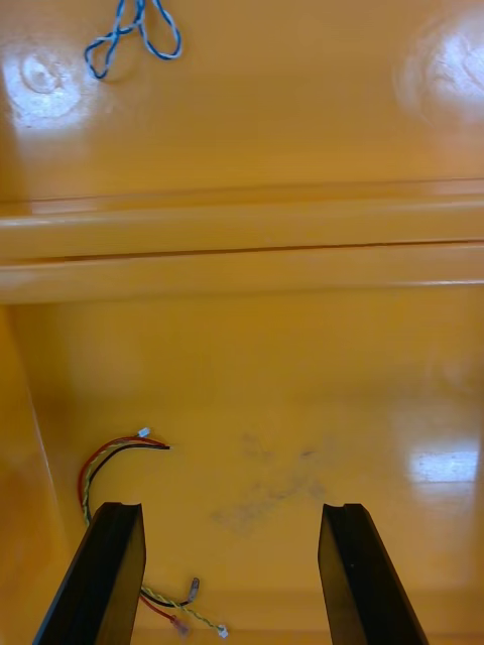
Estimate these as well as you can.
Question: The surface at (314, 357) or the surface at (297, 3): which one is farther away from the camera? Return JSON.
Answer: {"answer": "surface at (314, 357)"}

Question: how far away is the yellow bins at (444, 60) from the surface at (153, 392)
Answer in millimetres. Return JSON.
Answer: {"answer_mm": 213}

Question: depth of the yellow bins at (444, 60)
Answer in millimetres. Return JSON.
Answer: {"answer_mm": 171}

